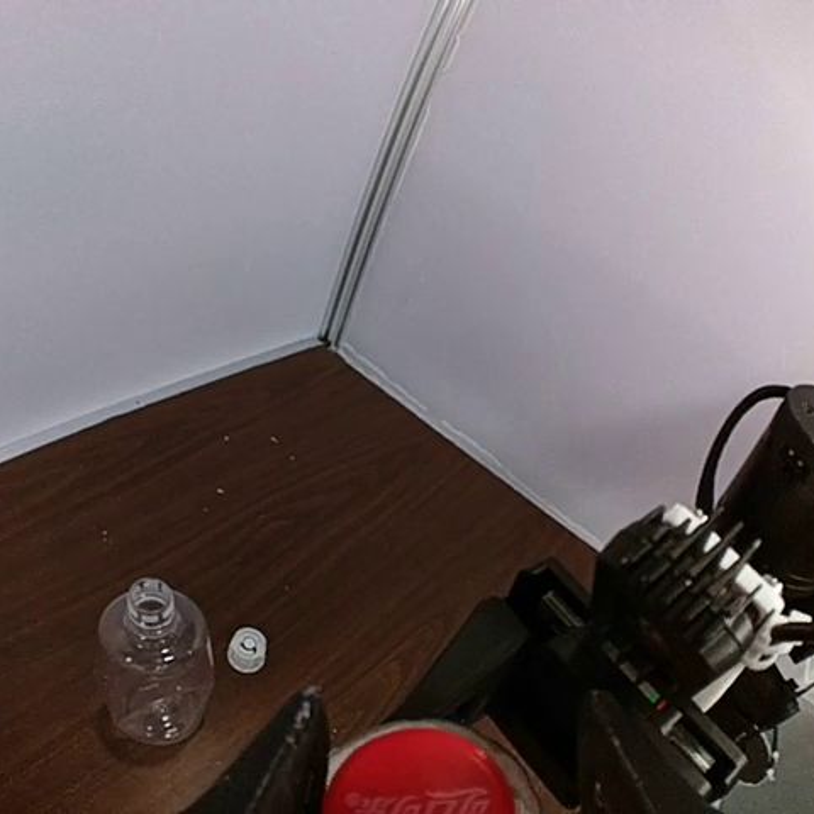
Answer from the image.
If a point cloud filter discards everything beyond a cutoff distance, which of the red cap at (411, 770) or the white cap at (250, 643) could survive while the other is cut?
the red cap
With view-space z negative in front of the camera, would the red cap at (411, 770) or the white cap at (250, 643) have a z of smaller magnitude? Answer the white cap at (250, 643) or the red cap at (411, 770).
the red cap
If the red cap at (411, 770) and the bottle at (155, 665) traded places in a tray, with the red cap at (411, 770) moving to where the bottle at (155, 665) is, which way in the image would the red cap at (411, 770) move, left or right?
left
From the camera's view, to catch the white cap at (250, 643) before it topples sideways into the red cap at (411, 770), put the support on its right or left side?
right
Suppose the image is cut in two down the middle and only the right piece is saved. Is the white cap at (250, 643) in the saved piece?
no
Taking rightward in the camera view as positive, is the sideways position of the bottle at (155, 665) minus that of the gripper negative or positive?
negative
